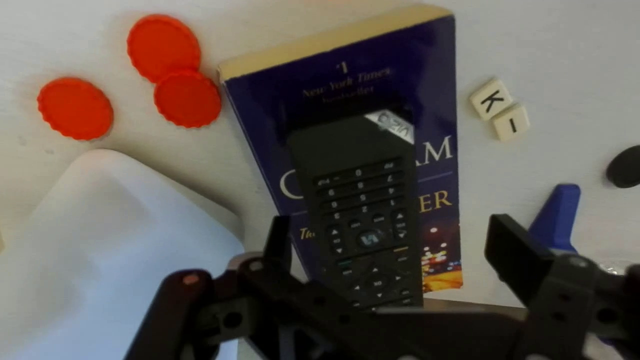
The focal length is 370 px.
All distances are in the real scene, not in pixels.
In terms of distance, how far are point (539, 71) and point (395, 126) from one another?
0.364 feet

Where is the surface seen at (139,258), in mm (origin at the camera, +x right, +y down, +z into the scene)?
(-77, 32, 155)

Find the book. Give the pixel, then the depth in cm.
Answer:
(435, 90), 17.5 cm

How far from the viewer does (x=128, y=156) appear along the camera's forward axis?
7.69 inches

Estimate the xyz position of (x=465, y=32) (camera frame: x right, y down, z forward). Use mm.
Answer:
(74, -77, 189)

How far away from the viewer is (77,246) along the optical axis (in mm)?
141

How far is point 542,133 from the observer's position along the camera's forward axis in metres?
0.23

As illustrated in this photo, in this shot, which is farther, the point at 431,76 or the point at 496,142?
the point at 496,142

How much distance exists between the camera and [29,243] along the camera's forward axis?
0.449 ft

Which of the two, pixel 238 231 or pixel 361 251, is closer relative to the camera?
pixel 361 251

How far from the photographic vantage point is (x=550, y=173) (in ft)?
0.83

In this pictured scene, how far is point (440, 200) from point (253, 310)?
0.464 ft

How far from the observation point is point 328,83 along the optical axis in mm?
167

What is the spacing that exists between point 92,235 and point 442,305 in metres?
0.28

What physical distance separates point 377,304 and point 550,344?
0.528 ft

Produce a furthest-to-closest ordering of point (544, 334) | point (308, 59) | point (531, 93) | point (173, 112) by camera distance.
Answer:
point (531, 93) → point (173, 112) → point (308, 59) → point (544, 334)

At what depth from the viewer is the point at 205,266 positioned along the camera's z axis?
0.18m

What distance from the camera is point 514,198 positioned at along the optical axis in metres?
0.26

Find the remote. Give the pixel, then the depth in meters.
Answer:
[357,200], 0.176 meters
